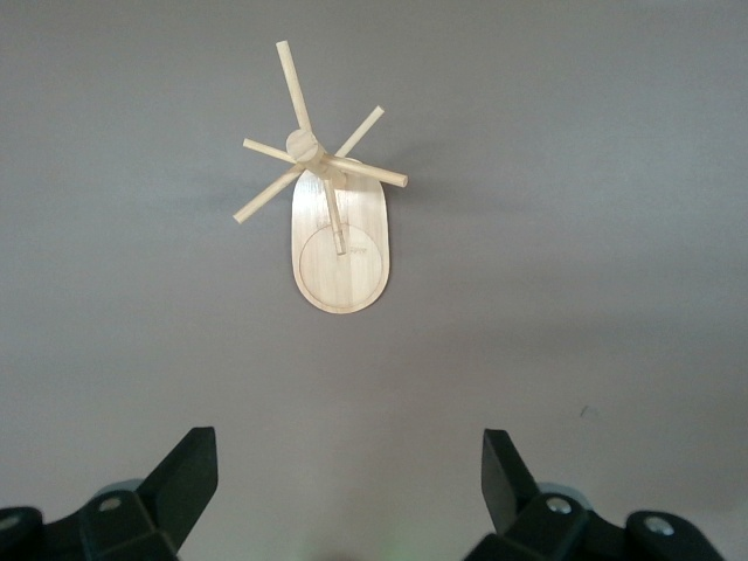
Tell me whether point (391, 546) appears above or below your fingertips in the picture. below
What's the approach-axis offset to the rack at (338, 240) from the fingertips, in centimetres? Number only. 31.3
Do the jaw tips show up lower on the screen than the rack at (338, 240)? yes
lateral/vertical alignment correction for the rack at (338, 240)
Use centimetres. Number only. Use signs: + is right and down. -3.1, -8.2
